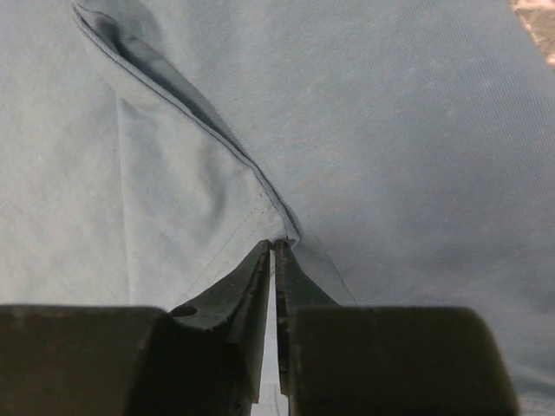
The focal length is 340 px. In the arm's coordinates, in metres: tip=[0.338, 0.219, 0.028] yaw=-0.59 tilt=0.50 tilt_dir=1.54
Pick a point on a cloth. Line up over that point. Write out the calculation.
Cloth: at (375, 133)
Spot straight below the gripper: (280, 234)
Error right in the picture ≈ 0.037 m
Error up in the picture ≈ 0.050 m
Picture right, in the arm's axes = (cos(yaw), sin(yaw)) = (cos(-0.59), sin(-0.59)) = (0.831, -0.556)
Picture up, in the arm's axes = (-sin(yaw), cos(yaw)) = (0.556, 0.831)
Move = error right × picture right + error up × picture up = 0.037 × (0.831, -0.556) + 0.050 × (0.556, 0.831) = (0.059, 0.021) m
Goal = tip + move = (0.338, 0.219) + (0.059, 0.021) = (0.397, 0.240) m
Distance to move = √(0.059² + 0.021²) = 0.063 m
Lined up to begin with (within 0.02 m)? 0.063 ≥ 0.02, so no
